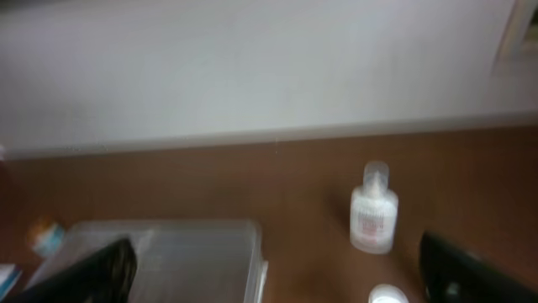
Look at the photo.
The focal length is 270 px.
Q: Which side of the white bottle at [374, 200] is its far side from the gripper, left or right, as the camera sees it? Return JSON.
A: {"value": "right"}
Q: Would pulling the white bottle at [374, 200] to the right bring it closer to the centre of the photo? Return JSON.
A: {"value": "no"}
